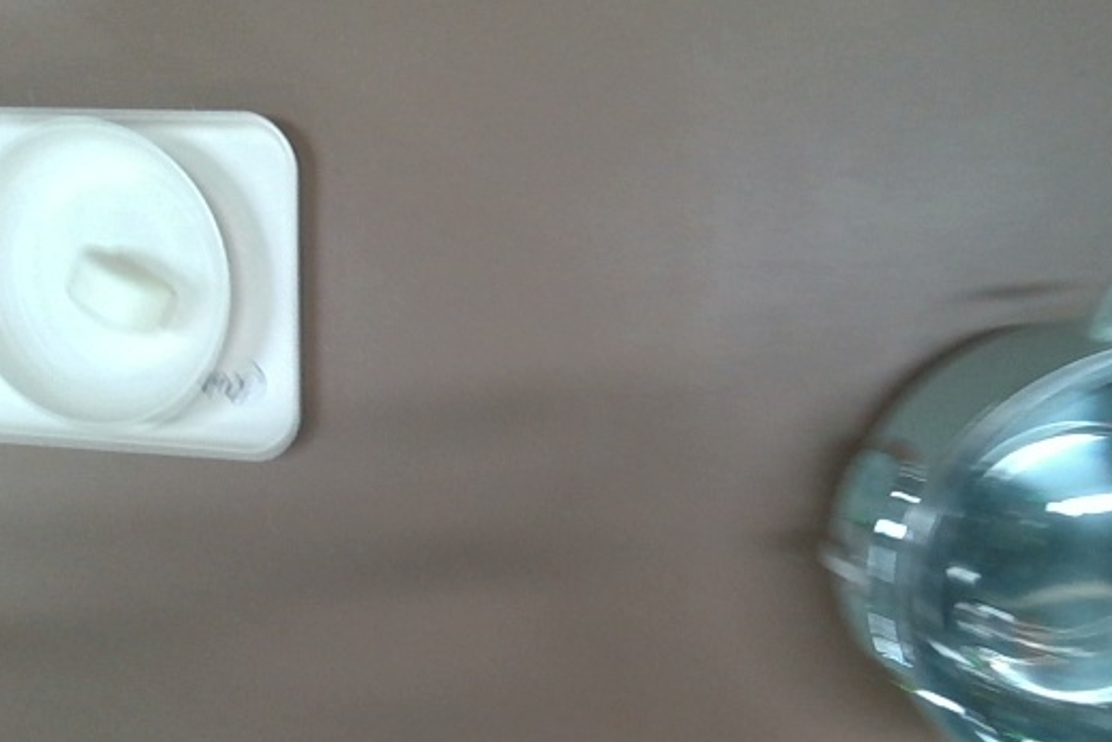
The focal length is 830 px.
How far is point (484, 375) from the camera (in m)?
0.533
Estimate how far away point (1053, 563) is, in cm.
44.2
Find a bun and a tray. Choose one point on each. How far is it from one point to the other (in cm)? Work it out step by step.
Bun: pixel (129, 283), depth ~ 52.3 cm
Tray: pixel (272, 279), depth ~ 54.0 cm
Difference in the image plane ~ 8.6 cm
Depth difference = 54.0 - 52.3 = 1.7 cm
Distance = sqrt(difference in the image plane**2 + depth difference**2) = sqrt(8.6**2 + 1.7**2) = 8.8 cm
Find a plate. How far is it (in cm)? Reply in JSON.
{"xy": [26, 238], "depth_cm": 56.2}
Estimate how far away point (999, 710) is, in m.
0.409
